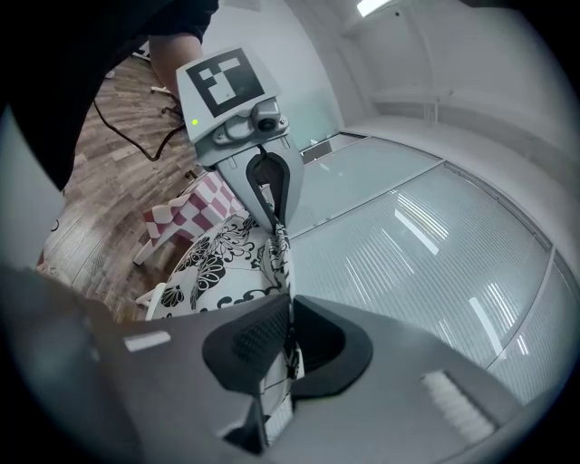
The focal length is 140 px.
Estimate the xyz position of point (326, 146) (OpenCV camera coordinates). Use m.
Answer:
(0.747, -1.640, 2.491)

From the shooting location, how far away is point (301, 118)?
2.179 meters

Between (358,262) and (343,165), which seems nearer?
(358,262)

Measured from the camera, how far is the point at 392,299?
0.449 m

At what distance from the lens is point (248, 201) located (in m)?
0.155

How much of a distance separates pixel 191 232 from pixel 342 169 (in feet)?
4.628

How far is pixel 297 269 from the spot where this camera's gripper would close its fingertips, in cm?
69.8

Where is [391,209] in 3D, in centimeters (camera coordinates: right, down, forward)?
(63.8, -10.4, 73.8)

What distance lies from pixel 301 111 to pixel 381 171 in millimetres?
2094

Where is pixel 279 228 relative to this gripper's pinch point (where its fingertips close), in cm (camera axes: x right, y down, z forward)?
(-0.6, -5.0, 6.0)

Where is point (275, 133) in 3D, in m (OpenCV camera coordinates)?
(-0.016, -0.105, 0.136)

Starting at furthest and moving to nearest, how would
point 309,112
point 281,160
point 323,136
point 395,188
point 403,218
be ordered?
point 323,136
point 309,112
point 395,188
point 403,218
point 281,160

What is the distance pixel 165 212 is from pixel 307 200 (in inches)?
40.02

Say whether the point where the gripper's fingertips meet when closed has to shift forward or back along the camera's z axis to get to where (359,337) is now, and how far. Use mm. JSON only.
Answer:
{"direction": "back", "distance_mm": 58}

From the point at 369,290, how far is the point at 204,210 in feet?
2.536

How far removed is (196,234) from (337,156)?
1.737 m

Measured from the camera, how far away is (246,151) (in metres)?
0.138

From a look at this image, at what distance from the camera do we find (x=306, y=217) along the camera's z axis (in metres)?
1.030

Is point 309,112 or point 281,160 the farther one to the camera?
point 309,112

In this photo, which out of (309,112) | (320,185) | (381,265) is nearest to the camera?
(381,265)

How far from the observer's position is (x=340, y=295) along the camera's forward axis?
56.9cm

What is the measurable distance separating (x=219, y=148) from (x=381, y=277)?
2.363 feet

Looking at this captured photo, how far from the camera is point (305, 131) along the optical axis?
92.34 inches

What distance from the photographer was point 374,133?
163.5cm

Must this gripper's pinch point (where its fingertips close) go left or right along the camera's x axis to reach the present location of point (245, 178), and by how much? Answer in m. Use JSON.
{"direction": "left", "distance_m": 0.045}

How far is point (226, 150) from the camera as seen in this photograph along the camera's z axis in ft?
0.421

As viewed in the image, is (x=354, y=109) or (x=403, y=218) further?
(x=354, y=109)
